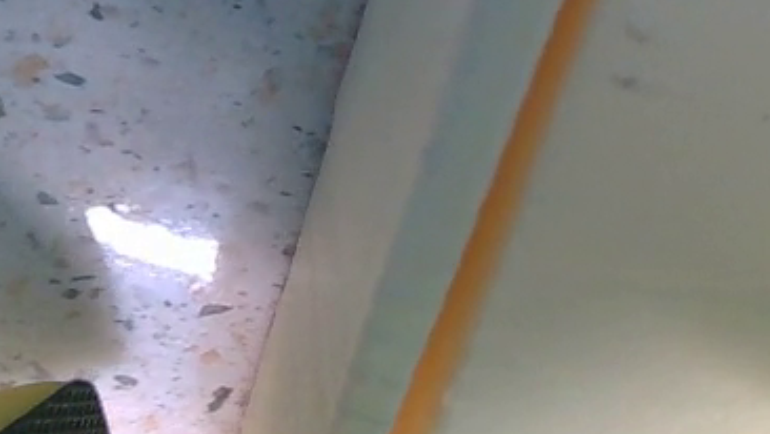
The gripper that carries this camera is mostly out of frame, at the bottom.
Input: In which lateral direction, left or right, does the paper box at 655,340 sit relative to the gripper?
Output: right
